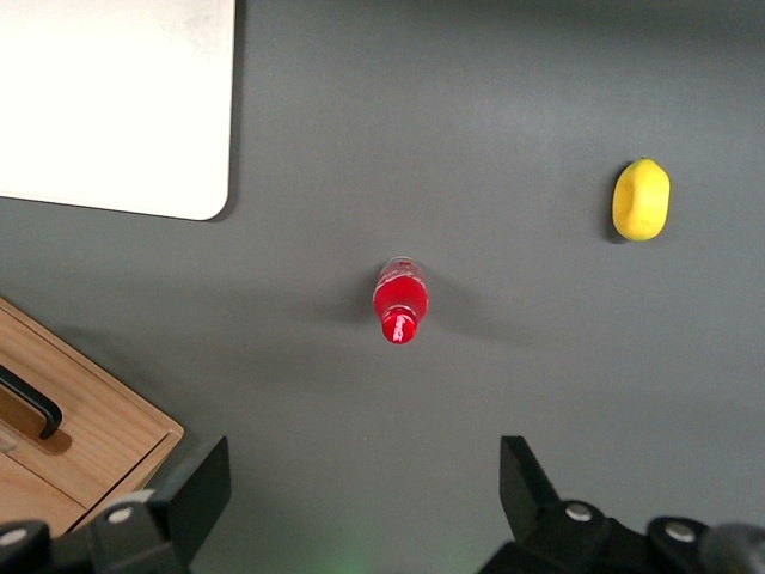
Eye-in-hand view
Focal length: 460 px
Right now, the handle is 17.6 inches from the gripper tips.
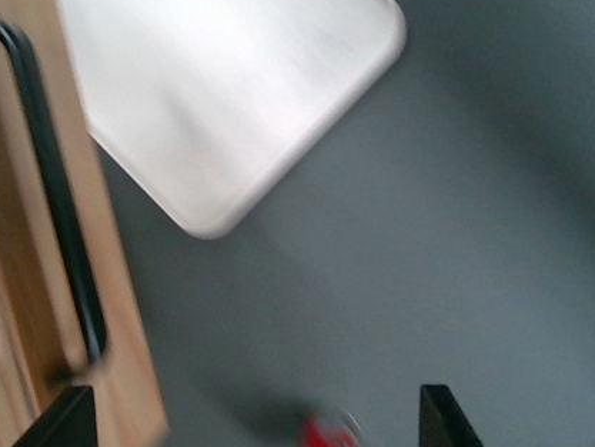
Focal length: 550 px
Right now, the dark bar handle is 6.7 inches from the gripper tips.
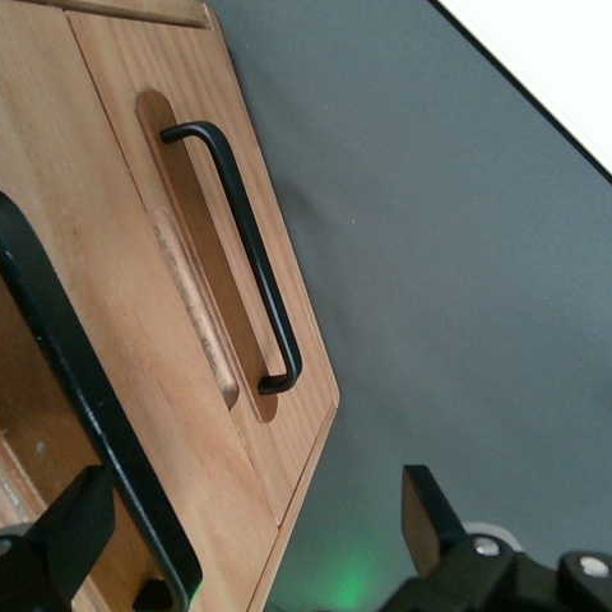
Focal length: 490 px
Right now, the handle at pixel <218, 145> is 6.8 inches from the gripper tips.
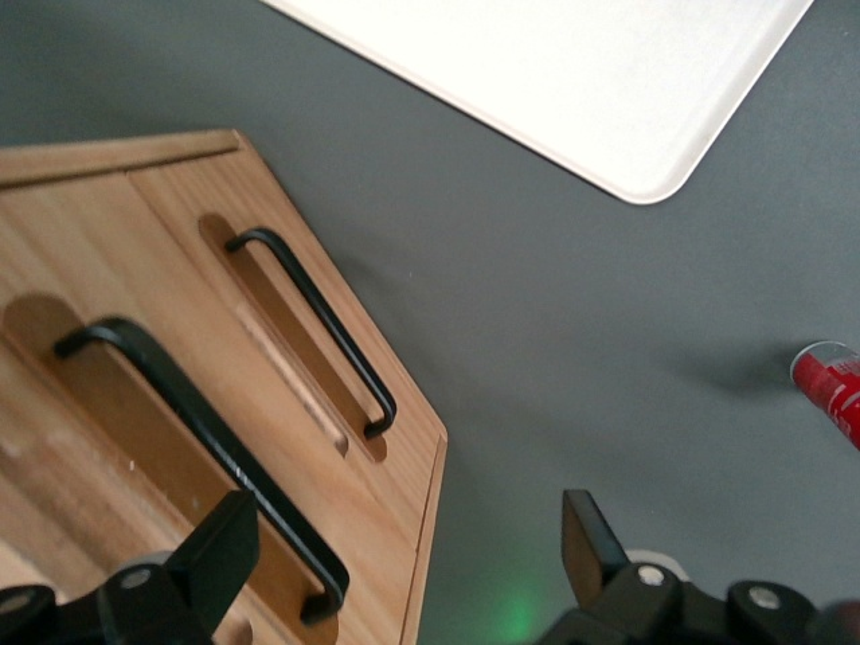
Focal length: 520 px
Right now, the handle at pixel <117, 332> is 5.0 inches from the gripper tips.
